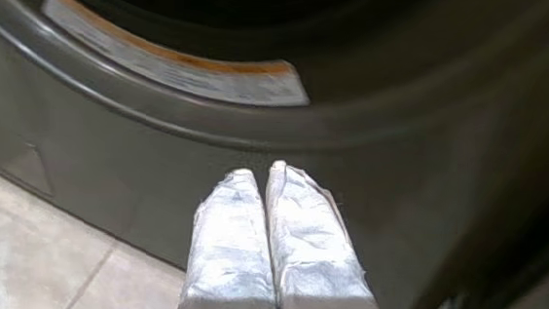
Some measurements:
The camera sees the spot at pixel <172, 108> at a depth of 53.6 cm.
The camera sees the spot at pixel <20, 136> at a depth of 68.3 cm.
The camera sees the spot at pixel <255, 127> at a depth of 51.3 cm.
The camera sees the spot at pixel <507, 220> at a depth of 48.9 cm.
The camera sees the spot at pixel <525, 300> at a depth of 54.1 cm.
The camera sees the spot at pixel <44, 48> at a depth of 55.1 cm.
